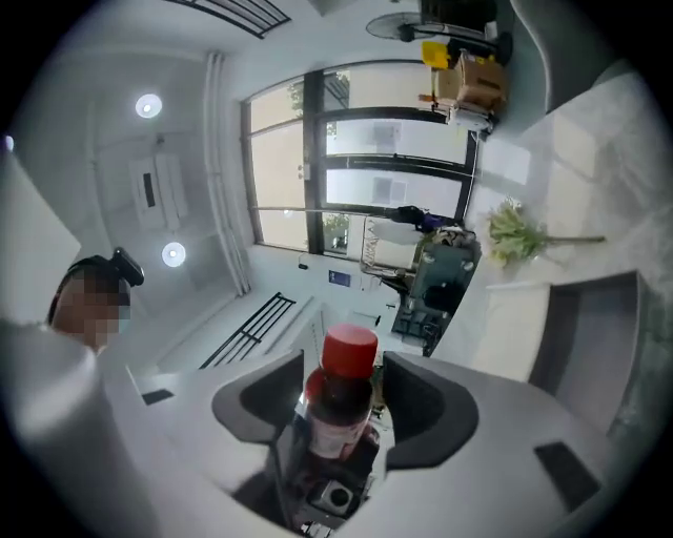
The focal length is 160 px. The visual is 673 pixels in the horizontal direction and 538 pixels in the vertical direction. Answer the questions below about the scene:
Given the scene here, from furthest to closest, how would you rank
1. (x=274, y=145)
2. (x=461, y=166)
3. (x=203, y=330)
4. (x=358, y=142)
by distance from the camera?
(x=203, y=330), (x=274, y=145), (x=358, y=142), (x=461, y=166)

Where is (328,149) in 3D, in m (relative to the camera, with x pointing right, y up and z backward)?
(-0.191, 2.104, -2.274)

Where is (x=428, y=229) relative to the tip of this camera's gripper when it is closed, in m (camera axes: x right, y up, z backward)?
(1.224, 0.668, -1.872)

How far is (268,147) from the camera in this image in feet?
8.492

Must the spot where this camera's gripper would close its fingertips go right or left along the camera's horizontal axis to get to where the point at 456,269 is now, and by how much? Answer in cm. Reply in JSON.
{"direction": "right", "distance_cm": 152.6}

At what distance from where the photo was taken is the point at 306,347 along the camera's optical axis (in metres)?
3.935

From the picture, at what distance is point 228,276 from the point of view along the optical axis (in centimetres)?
428.9

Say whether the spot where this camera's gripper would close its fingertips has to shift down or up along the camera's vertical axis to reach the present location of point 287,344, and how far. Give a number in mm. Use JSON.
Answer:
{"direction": "down", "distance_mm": 1238}

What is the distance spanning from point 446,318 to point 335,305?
2.234 meters

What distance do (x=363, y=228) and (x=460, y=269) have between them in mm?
1696

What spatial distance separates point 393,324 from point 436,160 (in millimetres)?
2832

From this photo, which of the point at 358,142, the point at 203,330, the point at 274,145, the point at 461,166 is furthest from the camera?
the point at 203,330

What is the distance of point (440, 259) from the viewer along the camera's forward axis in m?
1.834

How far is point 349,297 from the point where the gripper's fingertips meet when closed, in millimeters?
3208

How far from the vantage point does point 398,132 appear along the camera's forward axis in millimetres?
1801

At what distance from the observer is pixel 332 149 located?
2253 mm

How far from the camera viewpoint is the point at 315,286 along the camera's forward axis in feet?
11.445

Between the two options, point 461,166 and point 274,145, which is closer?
point 461,166

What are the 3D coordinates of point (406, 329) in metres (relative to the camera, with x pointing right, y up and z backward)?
(1.282, -1.066, -2.848)

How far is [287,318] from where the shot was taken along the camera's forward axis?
3114 millimetres

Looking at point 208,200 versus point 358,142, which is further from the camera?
point 208,200

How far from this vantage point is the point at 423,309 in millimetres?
2208

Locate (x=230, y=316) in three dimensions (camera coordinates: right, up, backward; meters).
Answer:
(-2.723, -1.064, -3.444)

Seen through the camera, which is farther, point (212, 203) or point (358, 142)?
point (212, 203)

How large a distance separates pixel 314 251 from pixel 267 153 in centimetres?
234.6

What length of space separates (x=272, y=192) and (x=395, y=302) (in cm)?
340.8

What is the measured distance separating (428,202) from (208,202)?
16.266 ft
